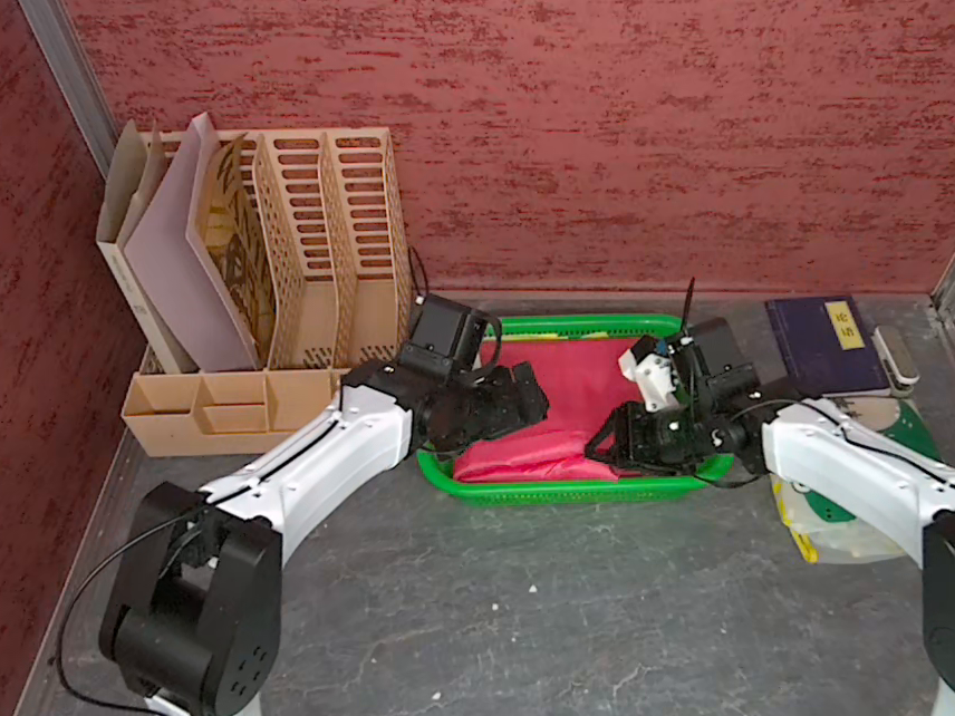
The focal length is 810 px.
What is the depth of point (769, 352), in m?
1.167
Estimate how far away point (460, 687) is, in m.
0.866
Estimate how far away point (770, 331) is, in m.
1.198
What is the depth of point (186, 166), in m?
0.950
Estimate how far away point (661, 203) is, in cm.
113.8
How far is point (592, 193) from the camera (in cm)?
112.2
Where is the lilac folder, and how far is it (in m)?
(196, 322), 0.988 m
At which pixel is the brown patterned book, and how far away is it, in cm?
(232, 229), 102.7 cm
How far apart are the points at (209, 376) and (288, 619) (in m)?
0.322
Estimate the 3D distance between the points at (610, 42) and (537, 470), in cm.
50.8
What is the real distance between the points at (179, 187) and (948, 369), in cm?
107.0
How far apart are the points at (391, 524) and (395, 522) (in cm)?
0.6
